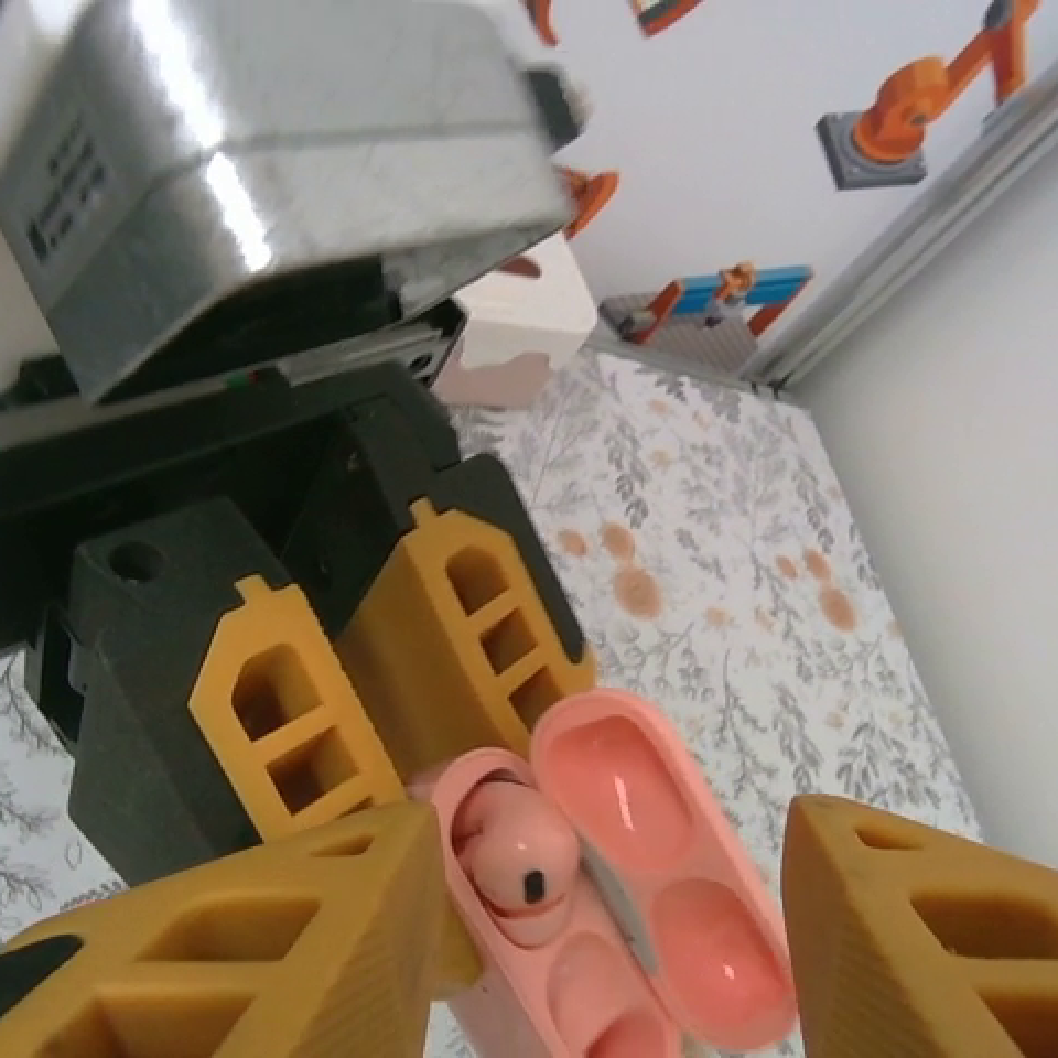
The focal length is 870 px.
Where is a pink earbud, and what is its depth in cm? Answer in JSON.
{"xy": [514, 843], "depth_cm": 12.3}
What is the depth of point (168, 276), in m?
0.07
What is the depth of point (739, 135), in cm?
66.6
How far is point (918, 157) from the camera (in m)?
0.72
